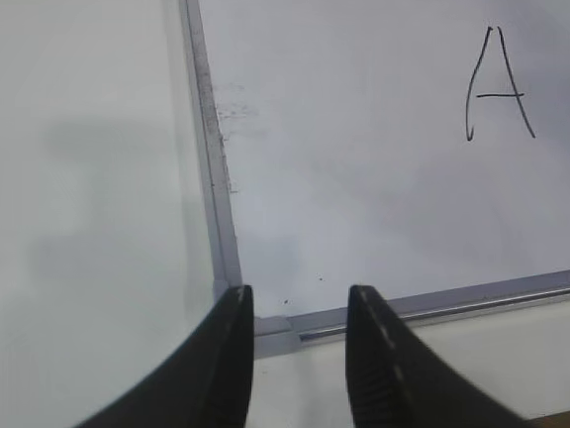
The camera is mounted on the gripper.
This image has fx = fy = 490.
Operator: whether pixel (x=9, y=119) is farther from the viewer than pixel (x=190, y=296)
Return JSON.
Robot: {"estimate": true}
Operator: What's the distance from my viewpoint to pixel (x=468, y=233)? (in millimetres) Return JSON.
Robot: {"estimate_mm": 344}
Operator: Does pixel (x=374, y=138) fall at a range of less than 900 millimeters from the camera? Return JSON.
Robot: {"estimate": true}
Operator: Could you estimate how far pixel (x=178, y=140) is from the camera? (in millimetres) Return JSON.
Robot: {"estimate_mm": 377}
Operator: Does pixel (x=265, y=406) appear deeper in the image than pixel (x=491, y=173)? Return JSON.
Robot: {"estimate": false}
